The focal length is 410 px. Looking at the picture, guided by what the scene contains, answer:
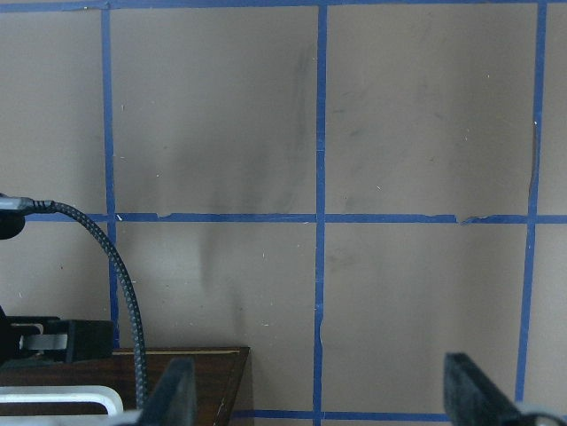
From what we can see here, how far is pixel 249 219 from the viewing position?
47.6 cm

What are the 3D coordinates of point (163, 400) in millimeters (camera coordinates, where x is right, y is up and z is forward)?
(-34, -52, 115)

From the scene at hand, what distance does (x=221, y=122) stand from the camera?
1.529 ft

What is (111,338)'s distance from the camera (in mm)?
313

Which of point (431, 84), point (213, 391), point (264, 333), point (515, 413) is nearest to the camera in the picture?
point (515, 413)

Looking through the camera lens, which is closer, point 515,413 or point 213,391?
point 515,413

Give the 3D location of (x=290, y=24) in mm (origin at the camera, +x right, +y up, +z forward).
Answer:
(6, 209, 452)

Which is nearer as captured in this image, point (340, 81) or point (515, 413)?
point (515, 413)

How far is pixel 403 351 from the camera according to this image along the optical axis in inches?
19.11

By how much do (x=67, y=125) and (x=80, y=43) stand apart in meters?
0.09

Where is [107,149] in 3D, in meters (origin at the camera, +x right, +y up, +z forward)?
(-0.204, 0.075, 0.474)

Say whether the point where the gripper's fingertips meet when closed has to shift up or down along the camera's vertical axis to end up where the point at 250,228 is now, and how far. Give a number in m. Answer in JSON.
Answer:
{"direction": "up", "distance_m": 0.042}

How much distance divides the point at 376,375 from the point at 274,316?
141mm

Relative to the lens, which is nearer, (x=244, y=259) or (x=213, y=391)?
(x=213, y=391)

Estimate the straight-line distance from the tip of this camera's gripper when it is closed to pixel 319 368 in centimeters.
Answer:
35.5

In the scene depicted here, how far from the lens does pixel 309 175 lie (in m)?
0.47

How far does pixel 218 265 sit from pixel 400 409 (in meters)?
0.28

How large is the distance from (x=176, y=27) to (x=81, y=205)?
23.0 cm

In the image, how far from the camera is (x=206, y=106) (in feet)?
1.52

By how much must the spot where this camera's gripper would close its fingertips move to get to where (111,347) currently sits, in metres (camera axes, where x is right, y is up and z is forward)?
(-0.144, -0.043, 0.153)

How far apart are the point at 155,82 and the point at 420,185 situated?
32.0 cm

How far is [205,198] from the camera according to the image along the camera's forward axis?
1.560 feet

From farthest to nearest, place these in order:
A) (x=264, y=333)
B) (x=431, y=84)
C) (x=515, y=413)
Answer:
(x=264, y=333)
(x=431, y=84)
(x=515, y=413)

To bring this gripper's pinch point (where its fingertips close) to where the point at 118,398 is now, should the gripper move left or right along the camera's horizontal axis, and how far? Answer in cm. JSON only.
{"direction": "left", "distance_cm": 14.7}

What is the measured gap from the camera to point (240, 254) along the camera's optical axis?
481 millimetres

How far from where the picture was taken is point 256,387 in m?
0.50

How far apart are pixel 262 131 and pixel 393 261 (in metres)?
0.21
